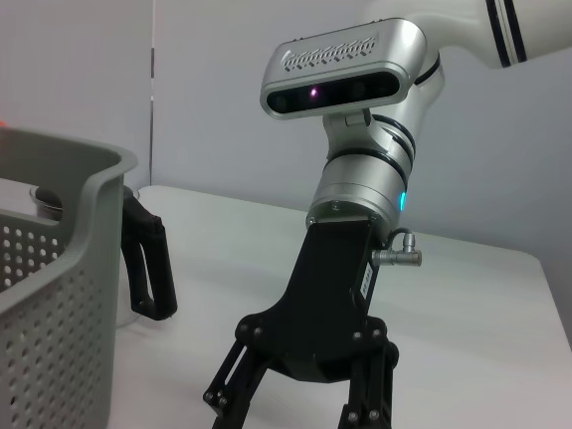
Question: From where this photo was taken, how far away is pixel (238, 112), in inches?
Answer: About 34.0 inches.

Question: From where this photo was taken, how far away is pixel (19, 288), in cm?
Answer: Its depth is about 27.3 centimeters.

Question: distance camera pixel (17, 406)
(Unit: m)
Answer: Pixel (17, 406) sits about 0.291 meters away.

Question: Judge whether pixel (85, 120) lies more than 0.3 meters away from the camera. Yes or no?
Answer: yes

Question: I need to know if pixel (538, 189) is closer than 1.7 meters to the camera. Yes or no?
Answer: yes

